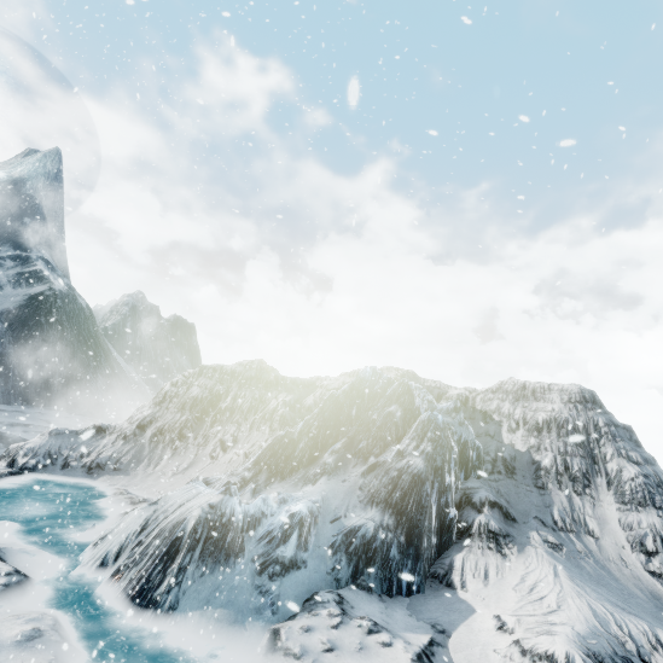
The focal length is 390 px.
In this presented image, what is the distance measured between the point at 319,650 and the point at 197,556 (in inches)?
90.9

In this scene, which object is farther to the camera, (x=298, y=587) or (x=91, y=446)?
(x=91, y=446)

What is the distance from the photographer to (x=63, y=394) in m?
29.8

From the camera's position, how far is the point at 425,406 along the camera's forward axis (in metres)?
12.9

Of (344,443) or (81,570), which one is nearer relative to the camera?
(81,570)

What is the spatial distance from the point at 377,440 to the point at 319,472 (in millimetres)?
2227

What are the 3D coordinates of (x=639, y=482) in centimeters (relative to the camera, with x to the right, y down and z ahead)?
(777, 386, 974)

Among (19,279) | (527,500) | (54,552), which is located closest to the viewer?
(54,552)

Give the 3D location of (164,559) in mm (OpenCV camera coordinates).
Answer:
(-2564, 3543, 5775)

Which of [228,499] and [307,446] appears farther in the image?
[307,446]

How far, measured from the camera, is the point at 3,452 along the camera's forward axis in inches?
508

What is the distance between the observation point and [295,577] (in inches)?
257

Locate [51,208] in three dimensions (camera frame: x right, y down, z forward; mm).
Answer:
(-38314, -16558, 52863)

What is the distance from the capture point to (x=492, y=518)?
8.70 m

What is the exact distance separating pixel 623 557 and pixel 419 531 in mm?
4655

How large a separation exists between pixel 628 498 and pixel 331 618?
841 centimetres

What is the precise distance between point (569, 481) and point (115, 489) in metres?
12.9

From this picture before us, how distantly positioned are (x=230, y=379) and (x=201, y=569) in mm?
10982

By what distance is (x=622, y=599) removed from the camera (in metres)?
7.28

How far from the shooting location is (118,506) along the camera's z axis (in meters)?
9.86

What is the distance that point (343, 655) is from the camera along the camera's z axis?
490 centimetres

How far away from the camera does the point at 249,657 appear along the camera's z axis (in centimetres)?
484

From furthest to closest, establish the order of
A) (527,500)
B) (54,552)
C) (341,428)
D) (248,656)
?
(341,428) > (527,500) > (54,552) > (248,656)
